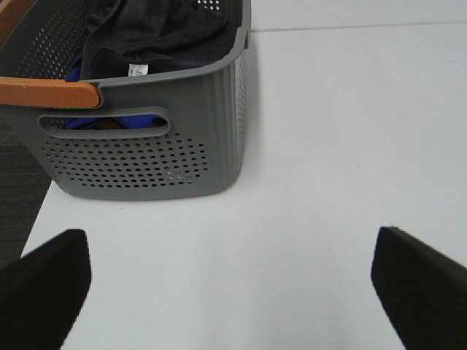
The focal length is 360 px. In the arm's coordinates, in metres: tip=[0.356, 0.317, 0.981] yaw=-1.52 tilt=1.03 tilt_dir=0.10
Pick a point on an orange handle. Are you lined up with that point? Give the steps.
Orange handle: at (47, 94)
Spot straight below the gripper: below the picture
Gap right in the picture ≈ -0.154 m
Gap up in the picture ≈ 0.175 m
Picture right, in the arm's axes = (cos(yaw), sin(yaw)) = (cos(-1.52), sin(-1.52)) = (0.051, -0.999)
Picture up, in the arm's axes = (-sin(yaw), cos(yaw)) = (0.999, 0.051)
Move = gap right * picture right + gap up * picture up = -0.154 * (0.051, -0.999) + 0.175 * (0.999, 0.051) = (0.167, 0.163) m
Target = tip + move = (0.356, 0.317) + (0.167, 0.163) = (0.523, 0.480) m
Distance to move = sqrt(0.167^2 + 0.163^2) = 0.233 m
Lined up (within 0.02 m)? 0.233 >= 0.02, so no
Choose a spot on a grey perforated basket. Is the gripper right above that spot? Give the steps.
Grey perforated basket: at (147, 156)
Spot straight below the gripper: below the picture
Gap right in the picture ≈ -0.097 m
Gap up in the picture ≈ 0.181 m
Picture right, in the arm's axes = (cos(yaw), sin(yaw)) = (cos(-1.52), sin(-1.52)) = (0.051, -0.999)
Picture up, in the arm's axes = (-sin(yaw), cos(yaw)) = (0.999, 0.051)
Move = gap right * picture right + gap up * picture up = -0.097 * (0.051, -0.999) + 0.181 * (0.999, 0.051) = (0.176, 0.106) m
Target = tip + move = (0.356, 0.317) + (0.176, 0.106) = (0.532, 0.423) m
Distance to move = sqrt(0.176^2 + 0.106^2) = 0.205 m
Lined up (within 0.02 m)? 0.205 >= 0.02, so no
